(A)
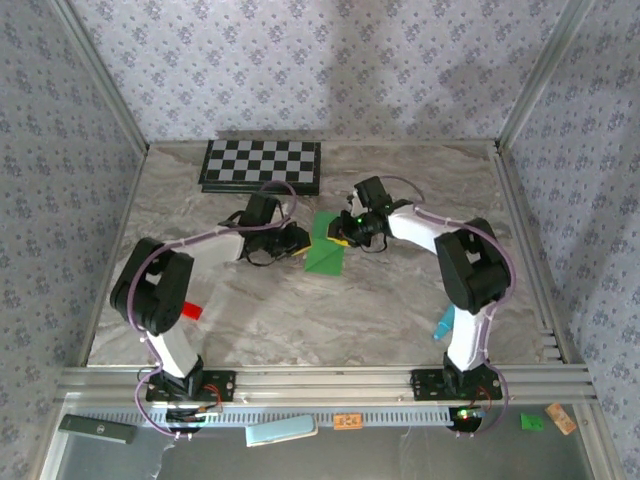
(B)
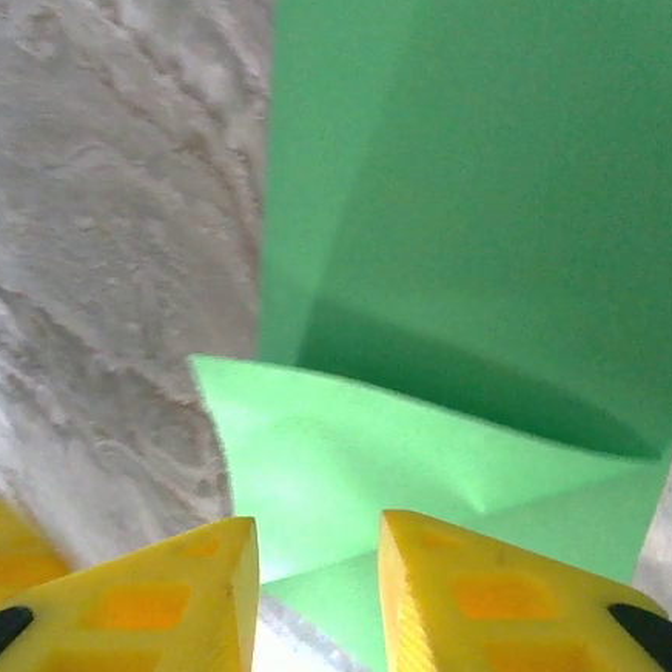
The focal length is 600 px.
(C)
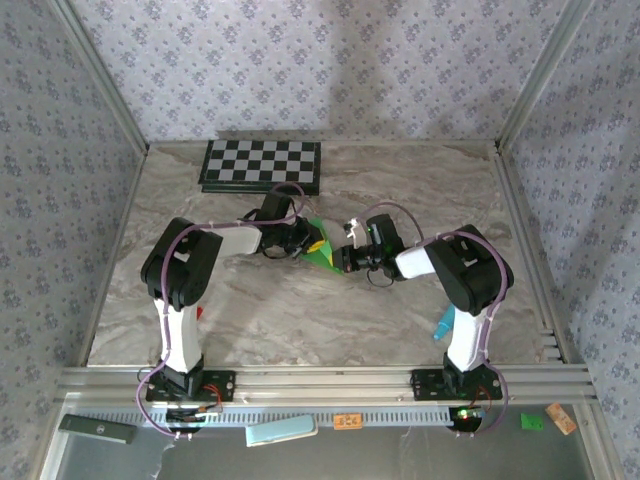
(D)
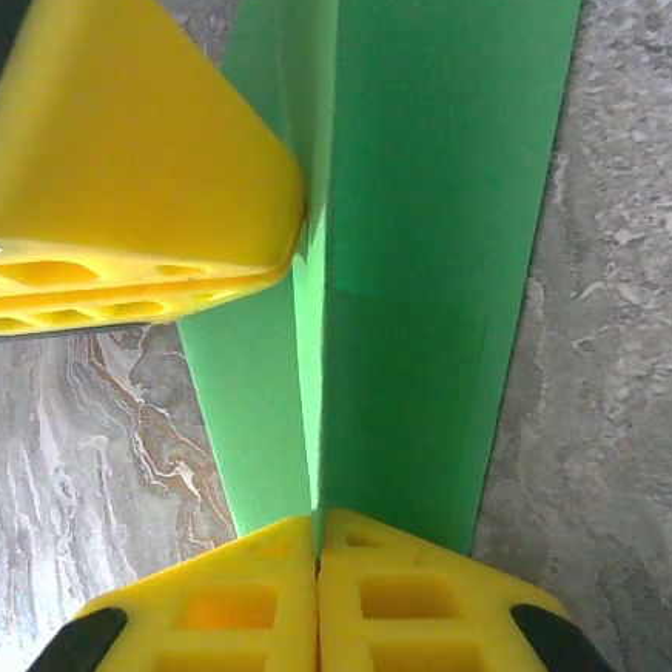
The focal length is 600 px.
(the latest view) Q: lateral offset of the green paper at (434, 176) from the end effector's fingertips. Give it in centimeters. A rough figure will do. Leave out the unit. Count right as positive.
2
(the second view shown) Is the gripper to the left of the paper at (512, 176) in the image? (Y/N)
Y.
